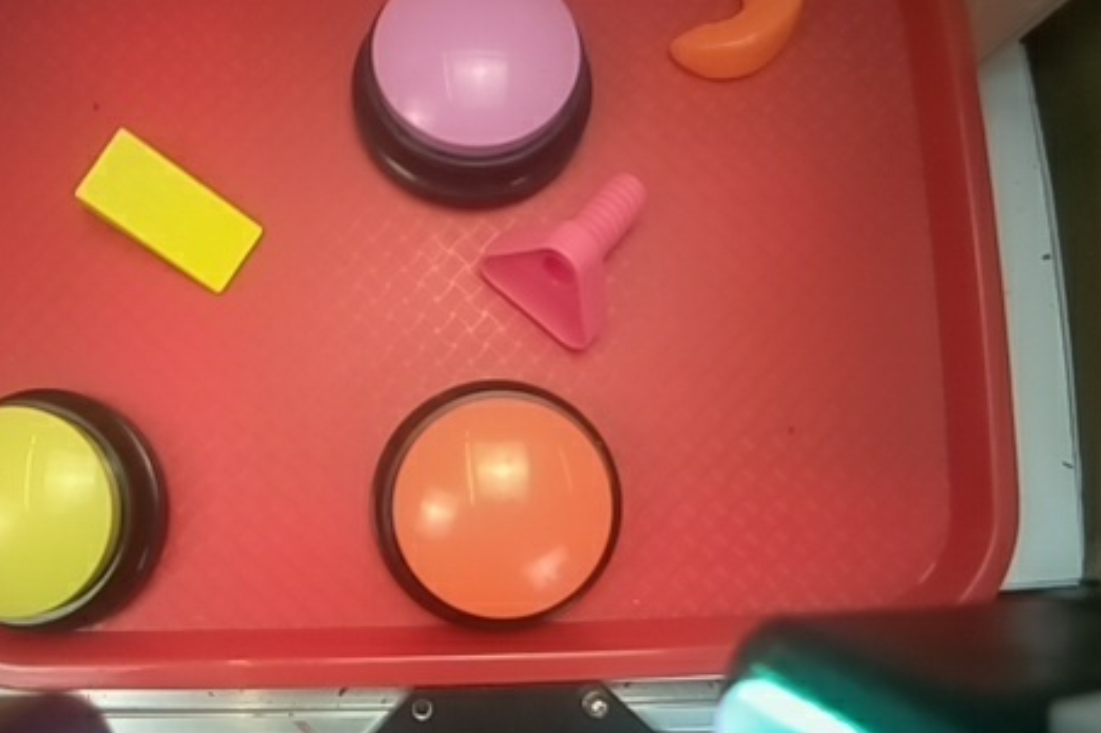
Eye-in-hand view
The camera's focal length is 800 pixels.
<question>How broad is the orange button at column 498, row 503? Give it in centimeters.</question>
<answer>About 7.8 cm</answer>
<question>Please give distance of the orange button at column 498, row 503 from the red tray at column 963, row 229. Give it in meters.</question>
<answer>About 0.207 m</answer>
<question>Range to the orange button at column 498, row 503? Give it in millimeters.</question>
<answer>About 251 mm</answer>
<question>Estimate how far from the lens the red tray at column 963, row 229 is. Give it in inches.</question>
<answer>About 11.3 in</answer>
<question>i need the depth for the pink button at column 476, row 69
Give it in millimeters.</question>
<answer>About 262 mm</answer>
